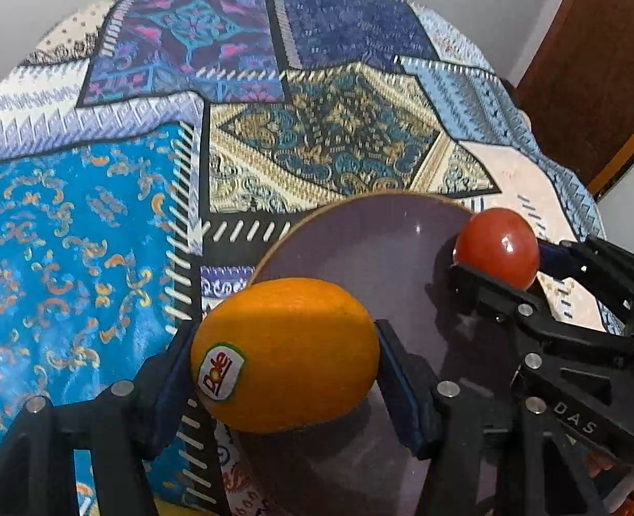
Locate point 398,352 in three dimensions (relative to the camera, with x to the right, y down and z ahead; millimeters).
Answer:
(25, 29, 92)

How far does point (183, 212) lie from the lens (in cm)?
17.3

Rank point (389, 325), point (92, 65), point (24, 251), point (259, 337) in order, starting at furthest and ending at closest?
point (92, 65) > point (24, 251) > point (389, 325) > point (259, 337)

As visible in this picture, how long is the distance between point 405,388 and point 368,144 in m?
0.210

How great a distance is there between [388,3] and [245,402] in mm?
500

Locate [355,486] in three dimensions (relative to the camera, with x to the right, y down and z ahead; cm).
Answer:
(2.1, 10.9, 12.3)

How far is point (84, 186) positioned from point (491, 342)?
28.1 centimetres

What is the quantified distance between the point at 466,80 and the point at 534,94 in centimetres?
180.6

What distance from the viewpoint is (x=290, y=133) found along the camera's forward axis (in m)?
0.240

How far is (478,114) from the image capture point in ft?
1.051

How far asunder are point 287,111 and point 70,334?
233 millimetres

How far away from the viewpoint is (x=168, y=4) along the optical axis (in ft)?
0.850

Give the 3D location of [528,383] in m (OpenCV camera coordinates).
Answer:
(0.073, 0.043, 0.086)

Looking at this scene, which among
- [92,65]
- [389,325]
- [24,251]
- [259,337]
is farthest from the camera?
[92,65]

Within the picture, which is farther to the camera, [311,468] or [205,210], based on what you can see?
[205,210]

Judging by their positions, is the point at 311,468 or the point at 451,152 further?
the point at 451,152

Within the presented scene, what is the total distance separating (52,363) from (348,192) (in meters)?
0.212

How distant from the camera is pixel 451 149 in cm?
26.4

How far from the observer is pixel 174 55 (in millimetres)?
235

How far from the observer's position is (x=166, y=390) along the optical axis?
7.0 centimetres

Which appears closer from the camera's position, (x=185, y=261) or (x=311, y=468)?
(x=311, y=468)

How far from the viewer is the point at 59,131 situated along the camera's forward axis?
17.9 centimetres

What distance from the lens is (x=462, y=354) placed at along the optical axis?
0.162 m
